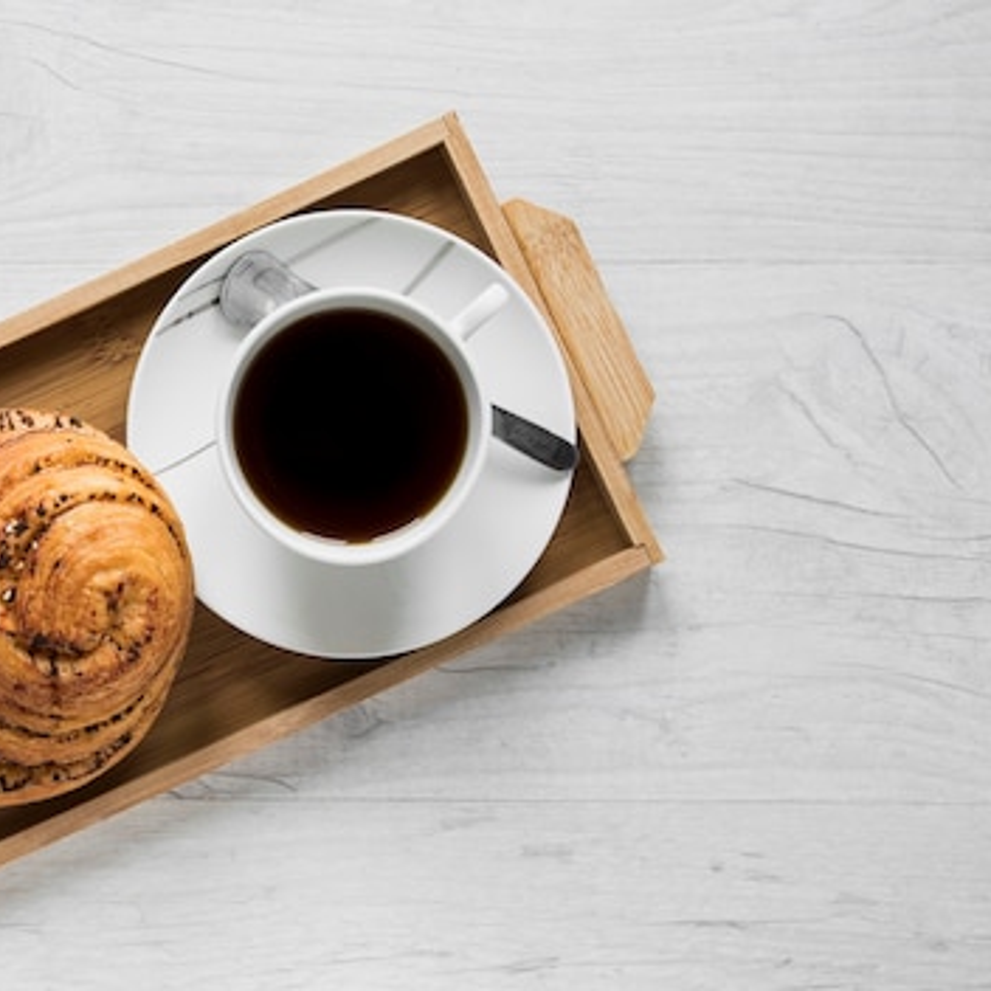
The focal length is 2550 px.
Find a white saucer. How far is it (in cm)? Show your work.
Location: (353, 589)
Opposite edges: (297, 218), (404, 651)
Apparent span = sqrt((404 - 297)^2 + (651 - 218)^2) = 446 px
Actual span: about 14.2 cm
Depth = focal length * actual span / apparent span = 2550 * 14.2 / 446 = 81.2 cm
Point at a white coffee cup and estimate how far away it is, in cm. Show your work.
Location: (353, 420)
Opposite edges: (311, 558), (392, 294)
Apparent span = sqrt((392 - 311)^2 + (558 - 294)^2) = 276 px
Actual span: about 8.6 cm
Depth = focal length * actual span / apparent span = 2550 * 8.6 / 276 = 79.5 cm
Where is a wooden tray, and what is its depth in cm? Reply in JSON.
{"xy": [99, 387], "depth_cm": 83.9}
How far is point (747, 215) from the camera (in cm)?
87.4
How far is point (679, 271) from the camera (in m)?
0.872
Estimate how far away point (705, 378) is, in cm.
87.2
